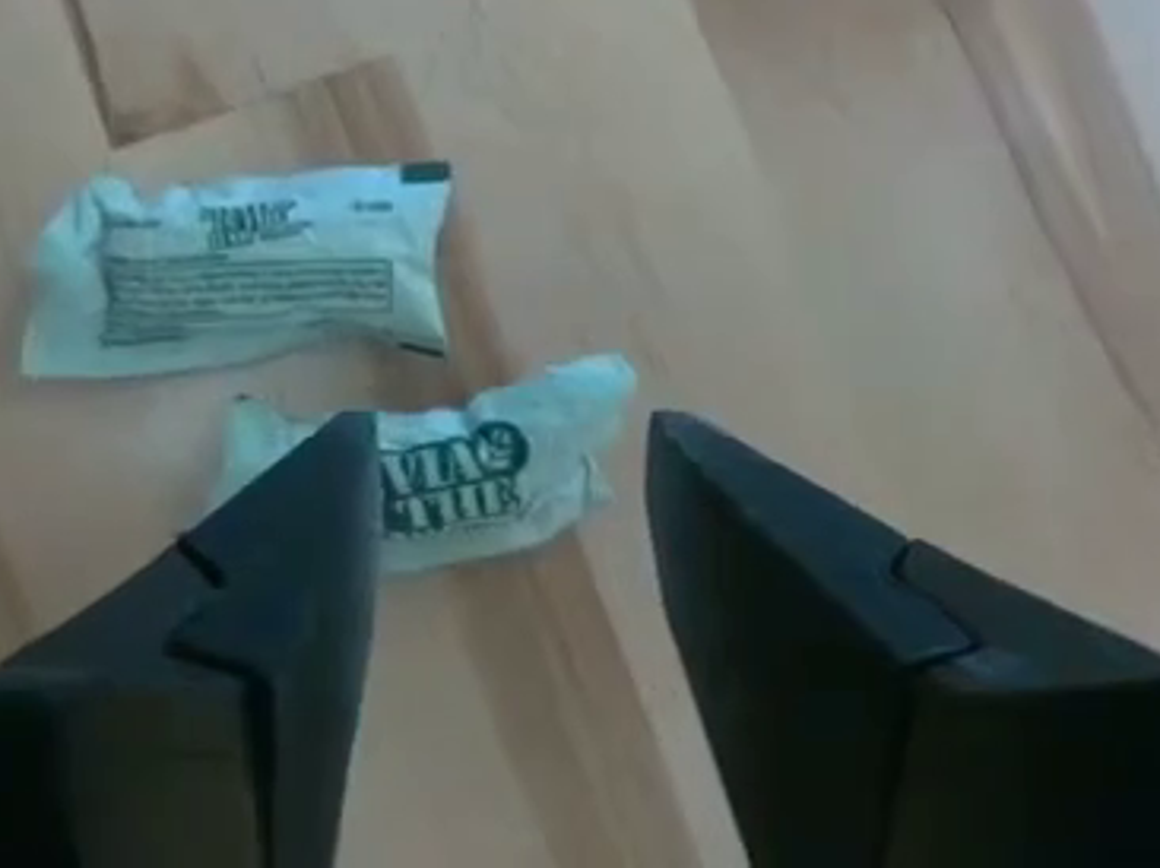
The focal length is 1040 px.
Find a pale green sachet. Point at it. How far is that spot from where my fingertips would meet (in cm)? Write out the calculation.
Where the fingertips would meet: at (538, 466), depth ≈ 10.9 cm
Pale green sachet: at (223, 270), depth ≈ 13.9 cm
Ahead = object depth - fingertip depth = 13.9 - 10.9 = 3.0 cm
Right of the fingertips ≈ -3.9 cm
Down from the fingertips ≈ -2.1 cm
Straight-line distance = √(ahead² + right² + down²) = √(3.0² + (-3.9)² + (-2.1)²) = 5.3 cm
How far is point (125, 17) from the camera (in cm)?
15.0
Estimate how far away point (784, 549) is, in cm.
7.5
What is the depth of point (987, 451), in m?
0.146
